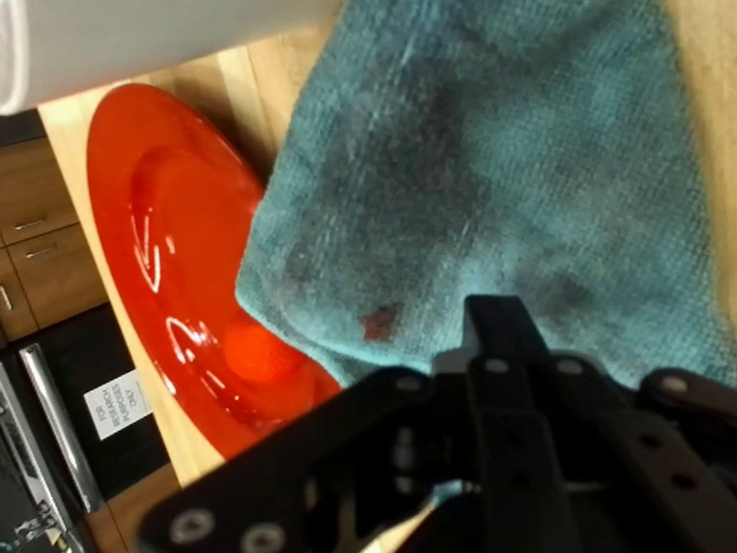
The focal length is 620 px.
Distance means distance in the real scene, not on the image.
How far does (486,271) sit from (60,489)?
2.642m

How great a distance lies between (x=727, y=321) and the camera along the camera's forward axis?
0.154 metres

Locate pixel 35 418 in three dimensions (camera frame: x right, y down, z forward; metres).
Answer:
(-1.217, 0.520, 2.311)

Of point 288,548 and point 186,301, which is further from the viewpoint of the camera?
point 186,301

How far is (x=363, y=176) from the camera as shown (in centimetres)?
16.6

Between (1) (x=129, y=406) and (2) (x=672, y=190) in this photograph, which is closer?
(2) (x=672, y=190)

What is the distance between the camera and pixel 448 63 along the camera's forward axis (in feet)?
0.482

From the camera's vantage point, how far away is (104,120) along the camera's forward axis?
1.189 ft

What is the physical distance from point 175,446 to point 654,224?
0.548m

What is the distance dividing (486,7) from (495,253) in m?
0.066

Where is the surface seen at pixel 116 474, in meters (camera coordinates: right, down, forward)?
(-1.009, 0.795, 2.527)

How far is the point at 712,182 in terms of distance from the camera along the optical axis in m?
0.155

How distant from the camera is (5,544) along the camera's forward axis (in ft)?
9.043

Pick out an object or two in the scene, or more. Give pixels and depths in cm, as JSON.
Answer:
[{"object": "towel", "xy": [486, 169], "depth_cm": 16.6}]

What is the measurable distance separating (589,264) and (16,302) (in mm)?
2533

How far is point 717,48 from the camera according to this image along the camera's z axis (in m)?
0.144

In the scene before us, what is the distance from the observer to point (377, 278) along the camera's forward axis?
0.599 ft

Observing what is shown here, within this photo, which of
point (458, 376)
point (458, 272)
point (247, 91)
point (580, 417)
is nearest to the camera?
point (580, 417)
